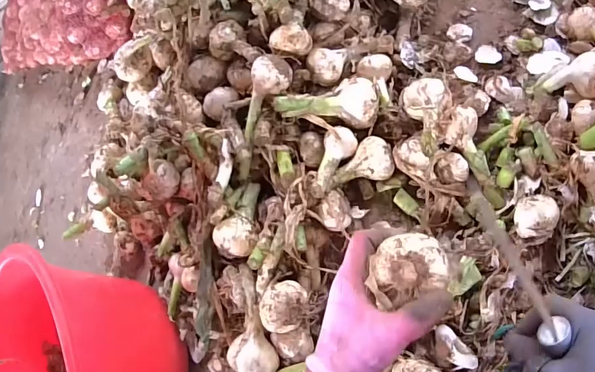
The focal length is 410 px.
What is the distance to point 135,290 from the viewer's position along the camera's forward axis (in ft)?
1.889

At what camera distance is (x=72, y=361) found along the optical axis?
355mm

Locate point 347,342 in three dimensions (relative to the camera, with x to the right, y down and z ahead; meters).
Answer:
(0.031, 0.108, 0.269)

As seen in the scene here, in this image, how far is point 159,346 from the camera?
0.534 metres

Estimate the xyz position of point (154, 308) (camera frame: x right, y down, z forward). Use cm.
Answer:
(-22.3, 17.1, 57.3)

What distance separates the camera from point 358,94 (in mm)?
495

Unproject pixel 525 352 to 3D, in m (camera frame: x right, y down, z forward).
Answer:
(0.169, 0.127, 0.258)

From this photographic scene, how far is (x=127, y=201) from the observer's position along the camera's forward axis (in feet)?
2.011

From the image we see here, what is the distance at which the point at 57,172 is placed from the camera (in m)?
0.874

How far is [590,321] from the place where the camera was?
22.6 cm

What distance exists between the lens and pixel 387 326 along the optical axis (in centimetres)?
25.7

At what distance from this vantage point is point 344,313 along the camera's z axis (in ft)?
0.921
